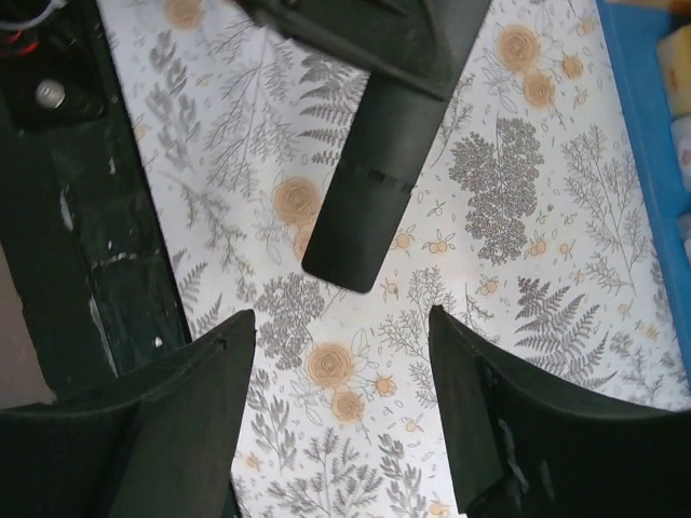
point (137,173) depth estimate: 345 mm
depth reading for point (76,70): 327 mm
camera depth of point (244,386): 131 mm
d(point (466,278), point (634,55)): 248 mm
